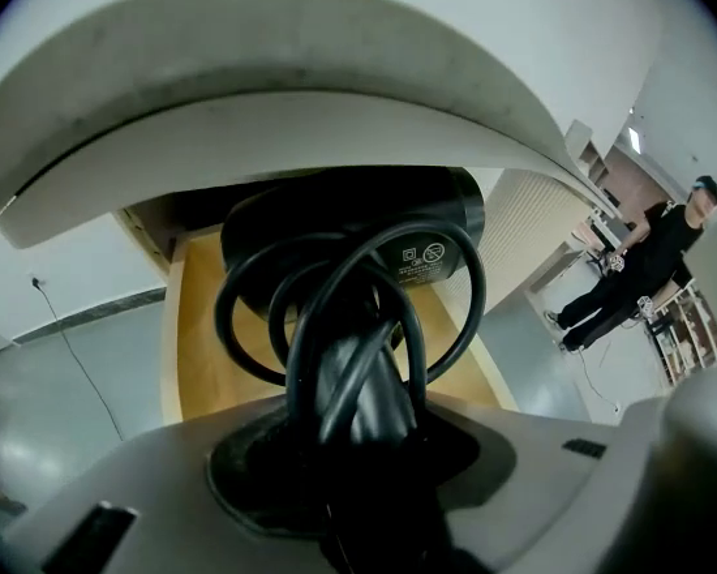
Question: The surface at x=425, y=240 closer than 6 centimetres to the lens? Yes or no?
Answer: no

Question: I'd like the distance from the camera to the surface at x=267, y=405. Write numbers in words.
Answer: eight centimetres

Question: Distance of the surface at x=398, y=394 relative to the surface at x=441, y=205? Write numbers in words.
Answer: nine centimetres

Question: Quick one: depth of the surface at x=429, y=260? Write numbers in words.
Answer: ten centimetres

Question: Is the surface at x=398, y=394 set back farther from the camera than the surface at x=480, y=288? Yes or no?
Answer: no

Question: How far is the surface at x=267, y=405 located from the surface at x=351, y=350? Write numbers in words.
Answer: five centimetres

